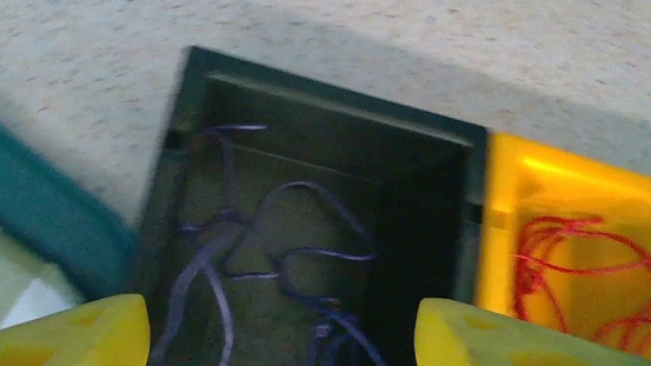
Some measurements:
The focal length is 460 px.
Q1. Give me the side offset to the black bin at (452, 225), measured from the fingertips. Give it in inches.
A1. Close to 2.5 in right.

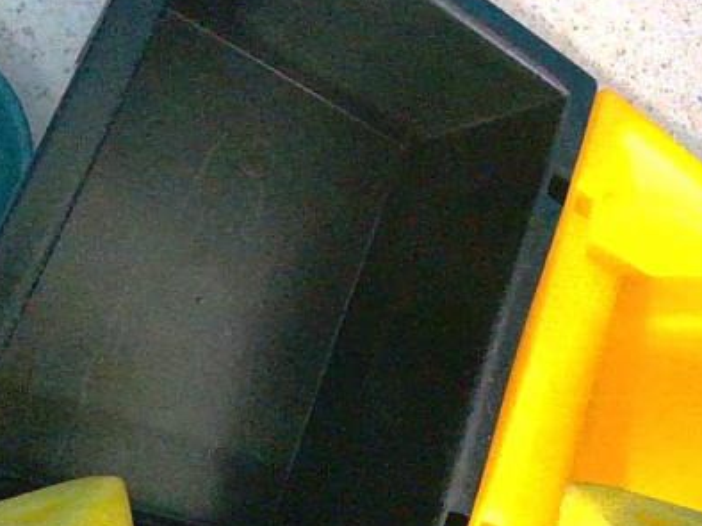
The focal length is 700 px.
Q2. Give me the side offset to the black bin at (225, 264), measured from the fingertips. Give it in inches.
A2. Close to 1.4 in left.

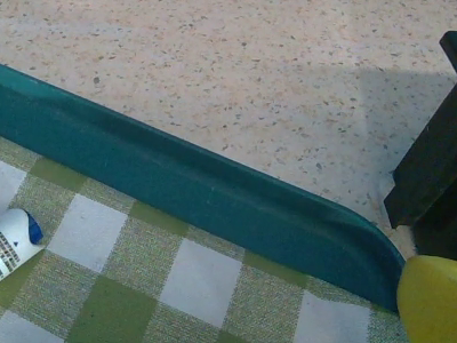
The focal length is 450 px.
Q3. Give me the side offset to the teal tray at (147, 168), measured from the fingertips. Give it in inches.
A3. Close to 0.5 in left.

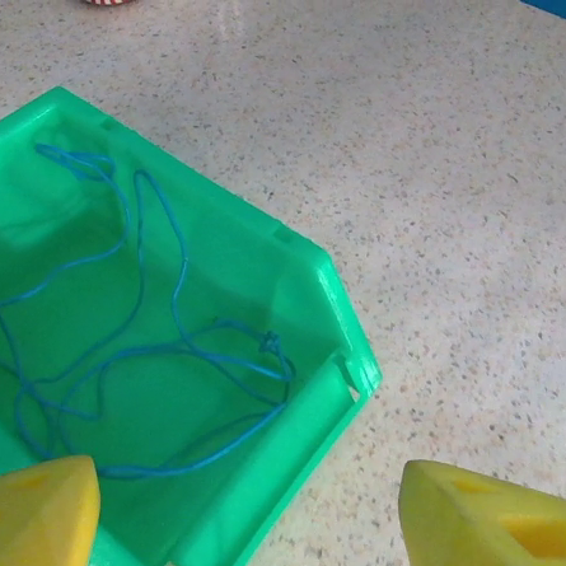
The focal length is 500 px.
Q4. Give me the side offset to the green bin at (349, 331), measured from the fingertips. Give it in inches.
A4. Close to 1.5 in right.

